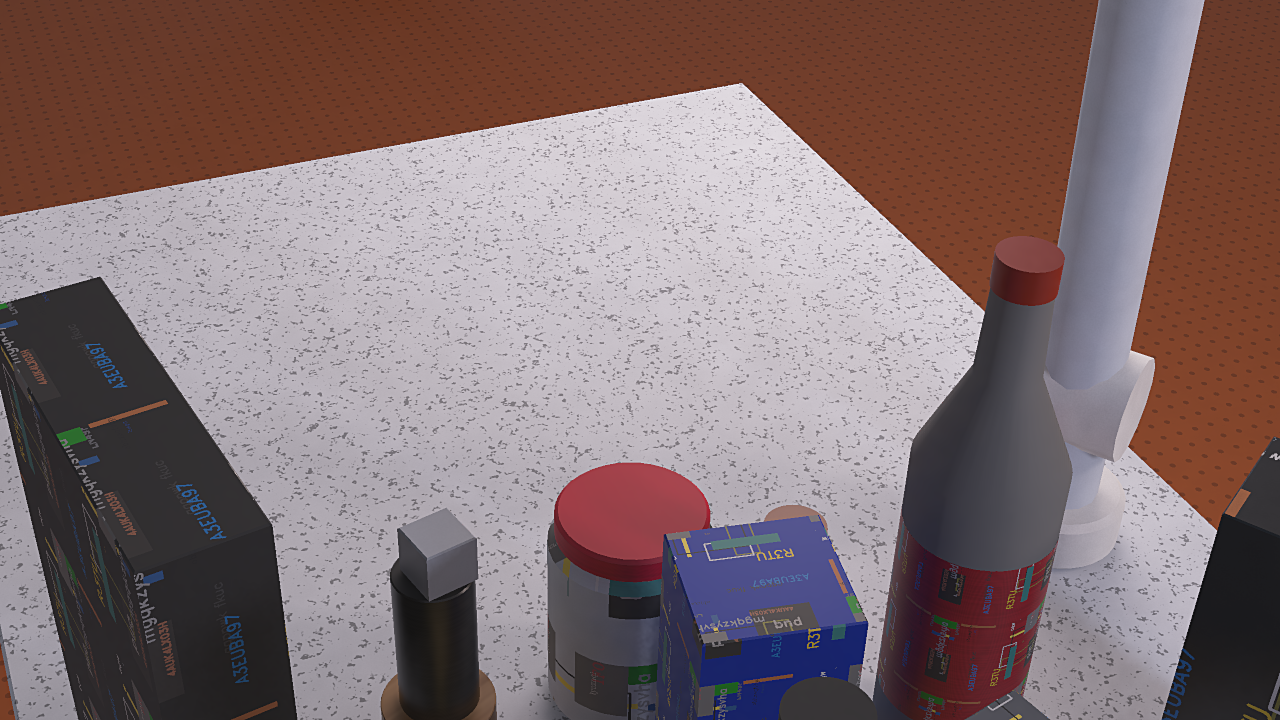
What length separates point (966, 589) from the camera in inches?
31.96

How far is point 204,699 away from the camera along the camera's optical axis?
638 mm

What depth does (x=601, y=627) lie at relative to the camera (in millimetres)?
863

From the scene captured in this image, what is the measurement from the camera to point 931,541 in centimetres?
80.9

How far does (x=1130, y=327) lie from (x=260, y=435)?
1.796 feet

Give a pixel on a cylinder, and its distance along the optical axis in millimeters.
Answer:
(435, 650), 810 millimeters

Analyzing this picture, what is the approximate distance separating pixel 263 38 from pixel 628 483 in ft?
9.306

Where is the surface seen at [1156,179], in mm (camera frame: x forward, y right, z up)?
(883, 265, 93)

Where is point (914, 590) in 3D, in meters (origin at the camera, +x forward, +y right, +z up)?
(0.833, 0.133, -0.112)

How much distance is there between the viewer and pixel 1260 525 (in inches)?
29.66

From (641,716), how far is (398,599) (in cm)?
16.8

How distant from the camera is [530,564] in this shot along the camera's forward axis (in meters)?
1.022

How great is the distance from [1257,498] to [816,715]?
33.3 cm

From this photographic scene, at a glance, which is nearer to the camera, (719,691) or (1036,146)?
(719,691)

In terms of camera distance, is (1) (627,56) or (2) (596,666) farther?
(1) (627,56)

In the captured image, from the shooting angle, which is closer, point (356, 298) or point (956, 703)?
point (956, 703)

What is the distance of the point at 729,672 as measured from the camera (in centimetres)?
69.3

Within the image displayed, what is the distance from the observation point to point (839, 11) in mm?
3707

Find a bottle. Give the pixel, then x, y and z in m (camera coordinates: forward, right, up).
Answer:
(980, 512), at (0.784, 0.155, -0.070)
